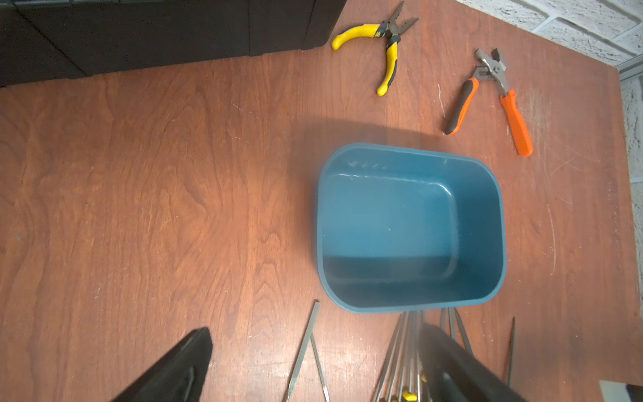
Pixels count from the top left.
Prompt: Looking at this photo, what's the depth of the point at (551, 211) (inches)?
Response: Roughly 16.0 inches from the viewpoint.

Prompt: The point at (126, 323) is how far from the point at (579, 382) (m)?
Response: Straight line: 0.679 meters.

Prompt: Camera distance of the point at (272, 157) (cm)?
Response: Estimated at 28.3 centimeters.

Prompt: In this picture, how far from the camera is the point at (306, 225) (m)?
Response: Estimated at 0.286 meters.

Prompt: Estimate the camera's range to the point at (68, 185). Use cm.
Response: 22.7 centimeters.

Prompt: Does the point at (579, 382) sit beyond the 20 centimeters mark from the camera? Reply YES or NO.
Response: YES

